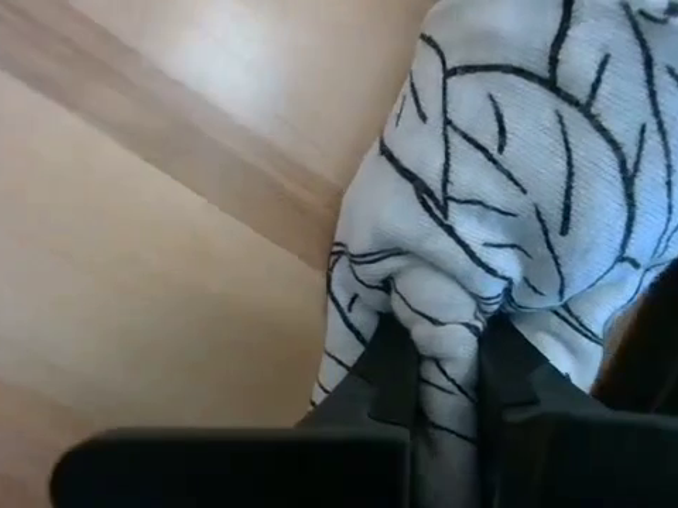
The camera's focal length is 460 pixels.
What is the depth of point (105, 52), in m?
0.09
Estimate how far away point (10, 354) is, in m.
0.09
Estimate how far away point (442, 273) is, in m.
0.08
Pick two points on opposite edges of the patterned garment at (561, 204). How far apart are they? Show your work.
True size ≈ 6.1 cm
Opposite edges: (404, 82), (656, 278)
Size in pixels = sqrt((656 - 404)^2 + (278 - 82)^2) = 319 px
